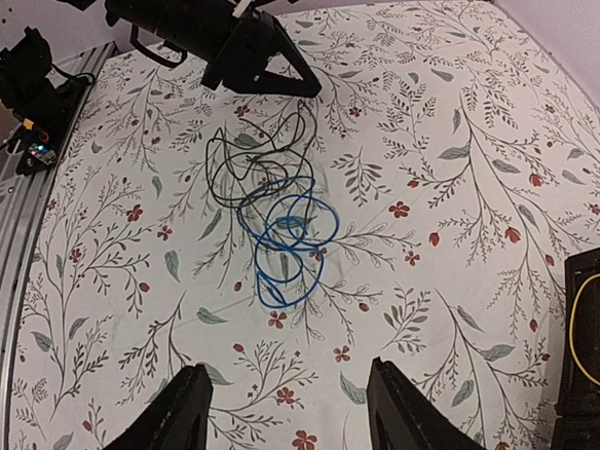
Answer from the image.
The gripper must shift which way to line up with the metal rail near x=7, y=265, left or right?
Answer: It's left for the metal rail near x=7, y=265.
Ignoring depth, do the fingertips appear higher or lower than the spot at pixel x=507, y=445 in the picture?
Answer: The fingertips are higher in the picture.
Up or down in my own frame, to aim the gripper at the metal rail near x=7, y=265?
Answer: Shift down.
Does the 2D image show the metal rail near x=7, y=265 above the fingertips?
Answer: Yes.
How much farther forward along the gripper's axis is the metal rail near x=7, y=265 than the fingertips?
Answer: About 192 millimetres along the axis.
